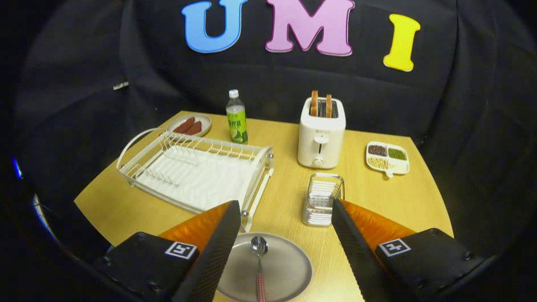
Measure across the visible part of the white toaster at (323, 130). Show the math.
True size ≈ 11.5 cm
Edge pixels: (300, 126), (343, 135)
Size in the image = √((343 - 300)² + (135 - 126)²) = 44 px
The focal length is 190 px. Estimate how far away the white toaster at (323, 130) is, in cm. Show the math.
Distance = focal length × true size / size in the image = 190 × 11.5 / 44 = 49.7 cm
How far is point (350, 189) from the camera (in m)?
0.44
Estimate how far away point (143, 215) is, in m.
0.32
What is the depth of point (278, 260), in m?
0.27
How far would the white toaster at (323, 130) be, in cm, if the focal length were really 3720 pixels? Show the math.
Distance = focal length × true size / size in the image = 3720 × 11.5 / 44 = 972.3 cm
